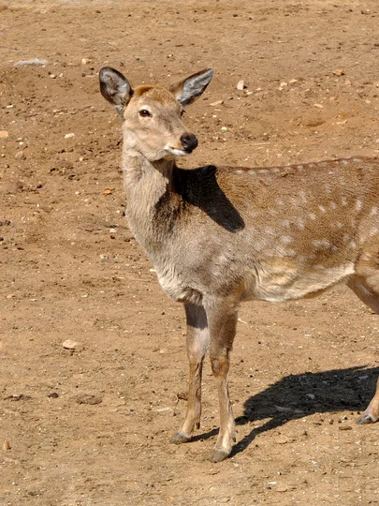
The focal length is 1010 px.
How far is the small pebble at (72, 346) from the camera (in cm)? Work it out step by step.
Edges: (62, 342), (82, 349)
Actual span ~ 20.9 cm
Apparent span = sqrt((82 - 62)**2 + (349 - 342)**2) = 21 px
Distance = focal length * actual span / apparent span = 1010 * 20.9 / 21 = 1005.2 cm
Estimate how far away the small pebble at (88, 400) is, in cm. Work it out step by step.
Edges: (75, 398), (102, 400)
Actual span ~ 23.6 cm
Apparent span = sqrt((102 - 75)**2 + (400 - 398)**2) = 27 px
Distance = focal length * actual span / apparent span = 1010 * 23.6 / 27 = 882.8 cm
